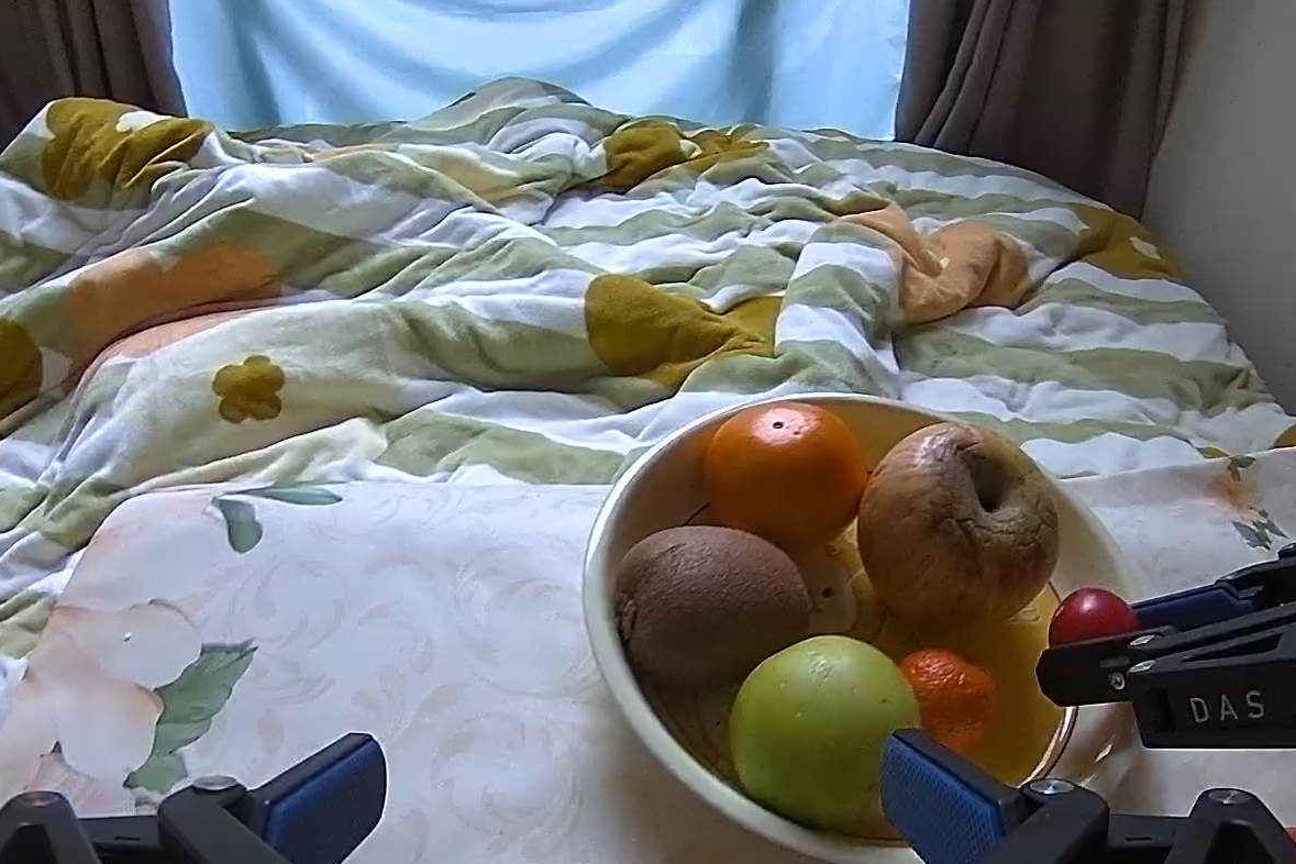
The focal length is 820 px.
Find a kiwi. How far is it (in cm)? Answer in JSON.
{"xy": [712, 605], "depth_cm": 24.1}
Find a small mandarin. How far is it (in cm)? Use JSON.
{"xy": [949, 696], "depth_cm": 22.6}
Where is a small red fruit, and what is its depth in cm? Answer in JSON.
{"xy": [1092, 616], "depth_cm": 21.3}
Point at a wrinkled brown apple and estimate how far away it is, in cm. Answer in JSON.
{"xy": [957, 522], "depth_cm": 23.8}
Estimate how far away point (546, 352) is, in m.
0.671
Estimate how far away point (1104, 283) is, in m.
0.820
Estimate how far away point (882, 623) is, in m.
0.281
